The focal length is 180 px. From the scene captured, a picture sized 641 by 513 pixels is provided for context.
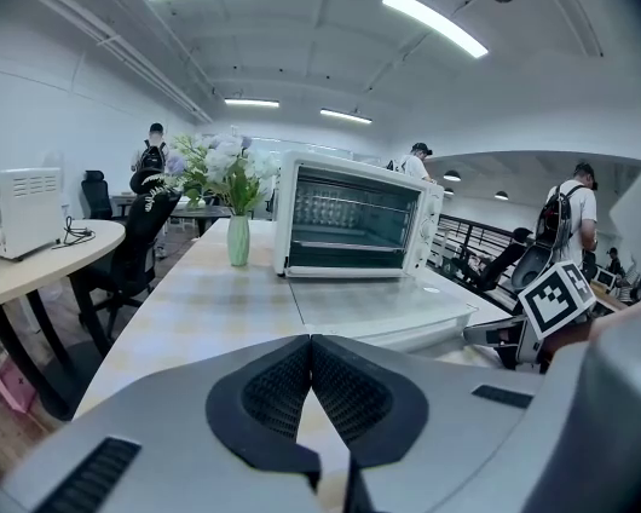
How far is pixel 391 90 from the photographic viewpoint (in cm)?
357.1

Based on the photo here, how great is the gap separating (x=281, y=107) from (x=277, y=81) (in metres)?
0.791

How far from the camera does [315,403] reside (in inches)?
6.97

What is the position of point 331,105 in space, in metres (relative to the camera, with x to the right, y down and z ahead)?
(0.387, -4.418, 4.424)

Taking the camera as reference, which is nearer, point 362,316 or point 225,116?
point 362,316

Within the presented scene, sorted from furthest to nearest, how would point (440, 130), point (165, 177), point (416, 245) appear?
point (440, 130) > point (416, 245) > point (165, 177)

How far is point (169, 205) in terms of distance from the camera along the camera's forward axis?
38.25 inches

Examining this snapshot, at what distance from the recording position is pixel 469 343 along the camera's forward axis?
279 millimetres

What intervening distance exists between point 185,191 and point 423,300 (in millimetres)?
615

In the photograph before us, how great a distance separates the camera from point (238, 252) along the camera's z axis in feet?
1.447

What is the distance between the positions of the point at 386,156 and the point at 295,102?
3358 mm

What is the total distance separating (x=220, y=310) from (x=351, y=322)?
0.236 metres

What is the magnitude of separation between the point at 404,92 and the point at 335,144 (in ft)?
8.085

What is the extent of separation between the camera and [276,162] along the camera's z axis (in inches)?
13.62

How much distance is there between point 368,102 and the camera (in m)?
4.217

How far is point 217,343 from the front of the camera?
22.8 cm

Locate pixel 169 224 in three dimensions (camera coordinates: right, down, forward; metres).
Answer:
(-3.303, -0.683, 3.266)

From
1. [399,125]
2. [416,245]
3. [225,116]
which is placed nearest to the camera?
[416,245]

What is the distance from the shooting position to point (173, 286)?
322 millimetres

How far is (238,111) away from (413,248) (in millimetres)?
6058

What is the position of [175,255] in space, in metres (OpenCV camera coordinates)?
(-2.206, 0.009, 2.342)

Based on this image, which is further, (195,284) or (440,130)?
(440,130)

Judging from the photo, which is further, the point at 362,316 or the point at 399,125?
the point at 399,125
